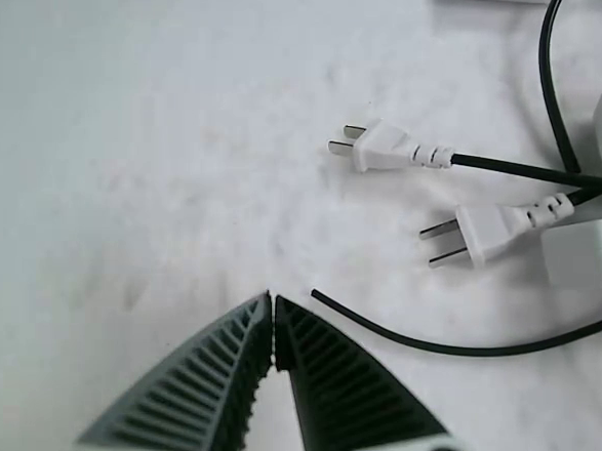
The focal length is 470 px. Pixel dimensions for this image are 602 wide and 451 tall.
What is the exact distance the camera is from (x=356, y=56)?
0.197 meters

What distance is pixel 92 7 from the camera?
0.235 m

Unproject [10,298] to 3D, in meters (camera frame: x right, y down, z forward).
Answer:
(-0.123, 0.031, 0.196)

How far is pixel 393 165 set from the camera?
172 mm

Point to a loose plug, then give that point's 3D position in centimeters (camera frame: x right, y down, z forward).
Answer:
[385,145], at (3.0, -2.9, 17.0)

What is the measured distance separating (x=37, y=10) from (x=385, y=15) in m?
0.182

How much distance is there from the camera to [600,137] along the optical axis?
163 mm

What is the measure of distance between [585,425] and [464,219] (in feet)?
0.237

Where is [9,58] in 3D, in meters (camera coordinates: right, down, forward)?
(-0.150, -0.086, 0.236)

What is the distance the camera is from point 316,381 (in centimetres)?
9.8

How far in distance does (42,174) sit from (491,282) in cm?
19.6

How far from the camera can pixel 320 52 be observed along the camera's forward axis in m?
0.201

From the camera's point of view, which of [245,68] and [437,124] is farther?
[245,68]

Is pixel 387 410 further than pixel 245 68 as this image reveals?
No

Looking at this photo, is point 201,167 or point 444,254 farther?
point 201,167

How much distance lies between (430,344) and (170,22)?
0.185m

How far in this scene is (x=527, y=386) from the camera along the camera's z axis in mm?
152

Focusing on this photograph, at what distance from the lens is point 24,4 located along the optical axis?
0.245 meters
